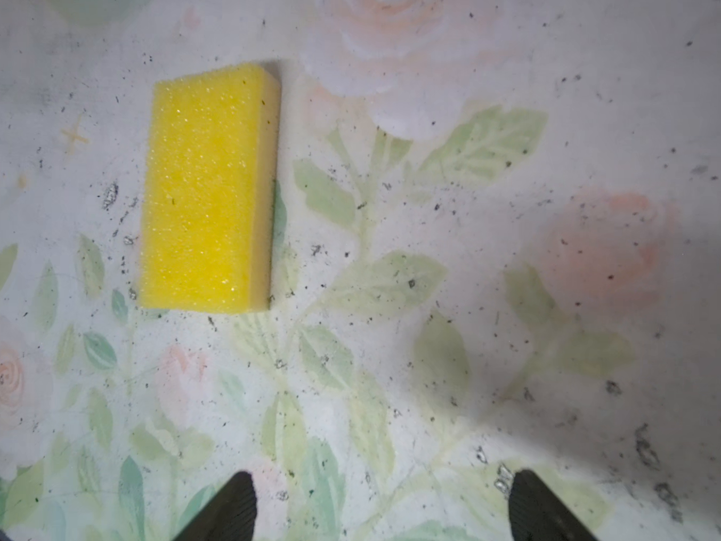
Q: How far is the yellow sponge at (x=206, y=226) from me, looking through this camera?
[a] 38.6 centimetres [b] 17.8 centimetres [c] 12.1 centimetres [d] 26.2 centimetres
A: [b]
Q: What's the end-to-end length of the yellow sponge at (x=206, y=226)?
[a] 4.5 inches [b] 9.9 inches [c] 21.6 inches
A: [a]
